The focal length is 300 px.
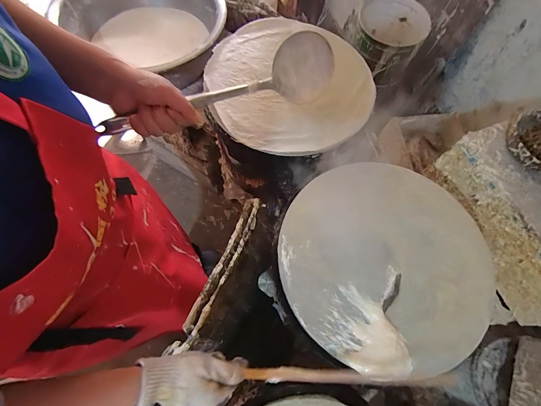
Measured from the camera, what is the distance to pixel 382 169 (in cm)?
61.0

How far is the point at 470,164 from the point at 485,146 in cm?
4.8

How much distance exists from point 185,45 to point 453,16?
1163 mm

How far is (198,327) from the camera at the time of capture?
556 mm

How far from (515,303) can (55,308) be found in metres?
0.887

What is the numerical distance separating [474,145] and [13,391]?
0.873m

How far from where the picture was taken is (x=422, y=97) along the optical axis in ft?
5.281

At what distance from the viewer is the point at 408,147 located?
4.724ft

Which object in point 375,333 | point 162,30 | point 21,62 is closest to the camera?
point 21,62

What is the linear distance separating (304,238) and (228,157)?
353mm

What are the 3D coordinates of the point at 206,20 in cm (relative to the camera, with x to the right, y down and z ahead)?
(-22.7, -65.2, 106.0)

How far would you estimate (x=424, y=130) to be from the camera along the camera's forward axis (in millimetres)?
1509

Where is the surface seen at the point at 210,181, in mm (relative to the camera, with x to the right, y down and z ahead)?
(-276, -98, 1367)

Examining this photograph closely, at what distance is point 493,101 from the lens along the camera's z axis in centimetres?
131.4

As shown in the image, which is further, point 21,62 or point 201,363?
point 201,363

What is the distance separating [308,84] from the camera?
0.440 metres

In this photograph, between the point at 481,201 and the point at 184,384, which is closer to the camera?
the point at 184,384

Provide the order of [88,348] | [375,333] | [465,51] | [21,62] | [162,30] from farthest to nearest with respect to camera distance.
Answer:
[465,51], [162,30], [88,348], [375,333], [21,62]

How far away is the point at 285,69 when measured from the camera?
44.9cm

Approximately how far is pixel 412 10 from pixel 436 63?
0.282 m

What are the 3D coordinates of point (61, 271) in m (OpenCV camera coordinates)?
(-0.178, 0.058, 0.253)

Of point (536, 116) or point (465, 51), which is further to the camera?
point (465, 51)

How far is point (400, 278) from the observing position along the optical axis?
20.24 inches
